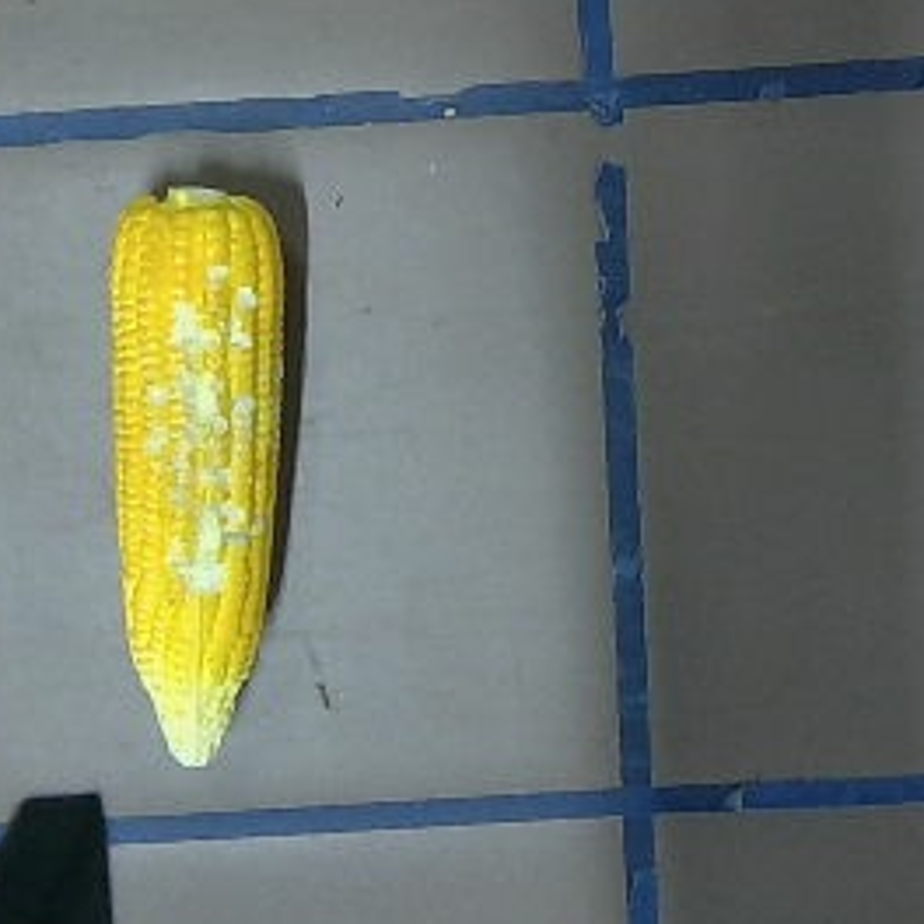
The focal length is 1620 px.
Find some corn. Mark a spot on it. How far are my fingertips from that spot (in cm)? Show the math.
Where the fingertips would meet: at (590, 826), depth ≈ 16.0 cm
Corn: at (194, 253), depth ≈ 46.7 cm
Forward = object depth − fingertip depth = 46.7 − 16.0 = 30.7 cm
Right of the fingertips ≈ -9.0 cm
Down from the fingertips ≈ -5.5 cm
Total distance = √(forward² + right² + down²) = √(30.7² + (-9.0)² + (-5.5)²) = 32.5 cm
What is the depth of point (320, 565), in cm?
53.2
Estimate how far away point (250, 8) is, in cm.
49.9
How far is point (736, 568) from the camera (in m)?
0.531
